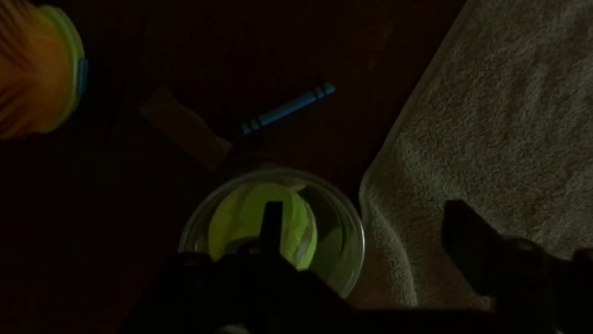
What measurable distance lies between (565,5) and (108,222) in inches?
14.92

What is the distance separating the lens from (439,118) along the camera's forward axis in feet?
1.002

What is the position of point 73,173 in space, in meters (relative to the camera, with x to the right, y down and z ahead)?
(-0.158, 0.005, 0.276)

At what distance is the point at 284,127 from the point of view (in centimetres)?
29.2

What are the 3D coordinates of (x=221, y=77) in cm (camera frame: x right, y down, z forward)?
(-5.3, -6.3, 27.3)

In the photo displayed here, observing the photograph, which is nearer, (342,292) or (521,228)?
(342,292)

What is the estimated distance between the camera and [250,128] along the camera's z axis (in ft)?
0.929

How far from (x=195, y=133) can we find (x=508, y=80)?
0.241 meters

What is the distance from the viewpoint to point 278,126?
29.1cm

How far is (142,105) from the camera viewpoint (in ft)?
0.820

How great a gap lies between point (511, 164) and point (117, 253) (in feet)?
1.076

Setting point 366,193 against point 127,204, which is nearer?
point 127,204

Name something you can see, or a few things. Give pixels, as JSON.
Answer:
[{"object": "clear plastic cup", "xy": [357, 229]}]

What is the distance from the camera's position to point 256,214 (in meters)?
0.203

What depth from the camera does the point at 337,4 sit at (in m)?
0.272

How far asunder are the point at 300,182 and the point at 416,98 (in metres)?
0.146

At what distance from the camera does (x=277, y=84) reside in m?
0.281

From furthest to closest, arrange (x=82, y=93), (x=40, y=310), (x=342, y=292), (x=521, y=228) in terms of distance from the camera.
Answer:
(x=521, y=228)
(x=40, y=310)
(x=82, y=93)
(x=342, y=292)
